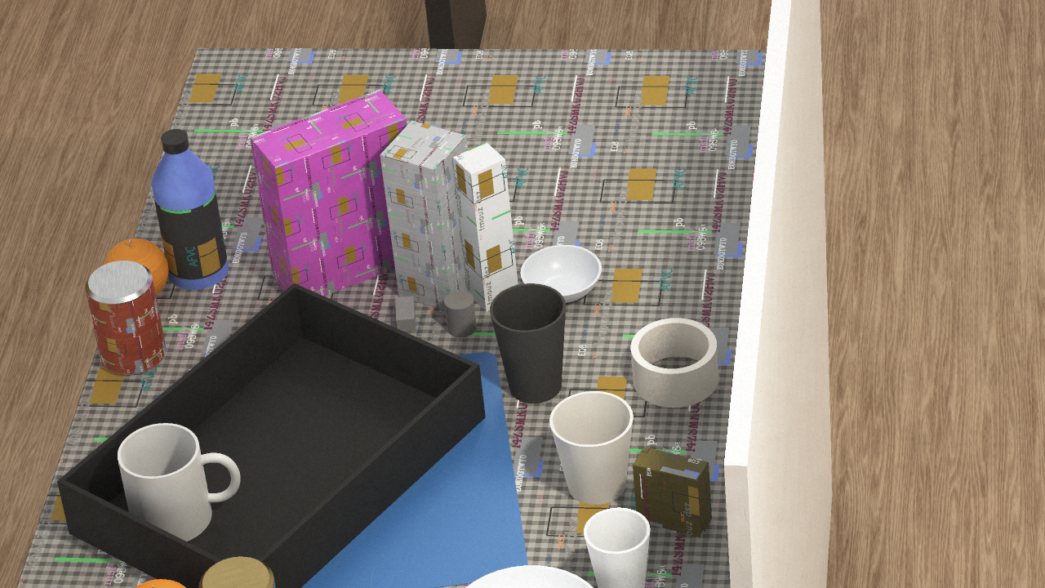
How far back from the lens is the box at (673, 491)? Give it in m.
~3.29 m
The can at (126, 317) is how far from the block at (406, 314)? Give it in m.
~0.31 m
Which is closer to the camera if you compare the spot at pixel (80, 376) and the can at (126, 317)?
the can at (126, 317)
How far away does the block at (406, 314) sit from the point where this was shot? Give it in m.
~3.60 m
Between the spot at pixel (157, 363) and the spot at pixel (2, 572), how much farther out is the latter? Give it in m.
~0.87 m
